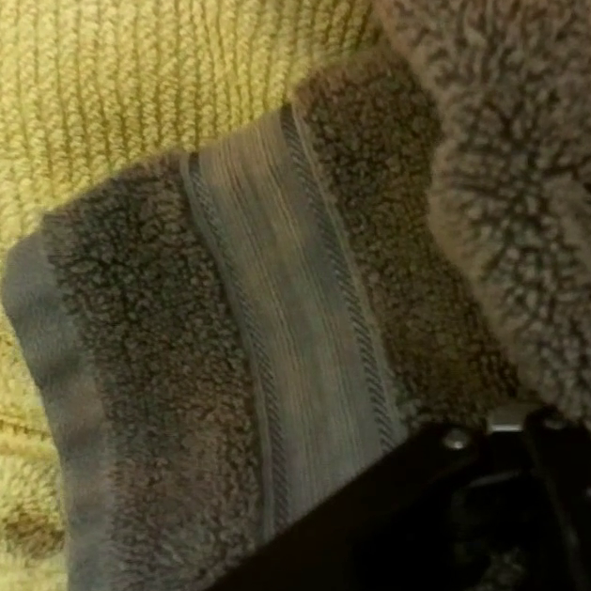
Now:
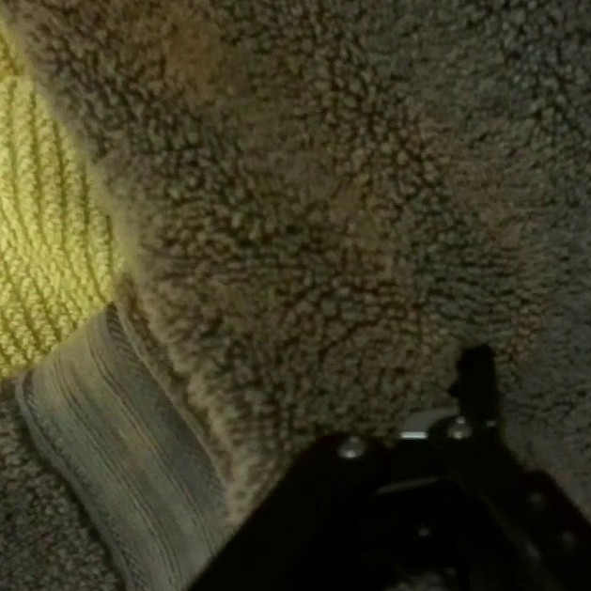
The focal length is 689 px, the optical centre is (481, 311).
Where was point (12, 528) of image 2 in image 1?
[159, 288]
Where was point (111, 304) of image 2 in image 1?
[285, 106]
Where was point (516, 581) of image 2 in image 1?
on the gripper
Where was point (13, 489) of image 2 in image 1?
[167, 253]
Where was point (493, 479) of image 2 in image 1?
on the gripper
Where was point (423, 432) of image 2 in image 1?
on the gripper
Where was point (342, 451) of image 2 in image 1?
on the gripper
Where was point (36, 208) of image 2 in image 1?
out of view
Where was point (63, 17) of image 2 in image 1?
out of view
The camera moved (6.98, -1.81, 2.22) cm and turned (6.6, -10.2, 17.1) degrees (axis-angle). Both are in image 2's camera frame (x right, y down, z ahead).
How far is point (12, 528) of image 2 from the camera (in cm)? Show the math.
Same point in image 1: (159, 288)
Lens distortion: small
With the camera's turn undone = (159, 288) rotated by (-6.6, 10.2, -17.1) degrees = (313, 439)
Disparity in x = 313 − 12 = 301 px
Pixels from centre = 313 − 481 = -168 px
Depth = (focal length × move right − pixels from centre × move ahead) / disparity = (689 × 6.98 − (-168) × 2.22) / 301 = (4809.22 − (-372.96)) / 301 = 5182.18 / 301 = 17.2 cm
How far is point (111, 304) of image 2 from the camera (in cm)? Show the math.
Same point in image 1: (285, 106)
Lens distortion: small
With the camera's turn undone = (285, 106) rotated by (-6.6, 10.2, -17.1) degrees = (377, 240)
Disparity in x = 377 − 111 = 266 px
Pixels from centre = 377 − 481 = -104 px
Depth = (focal length × move right − pixels from centre × move ahead) / disparity = (689 × 6.98 − (-104) × 2.22) / 266 = (4809.22 − (-230.88)) / 266 = 5040.1 / 266 = 18.9 cm
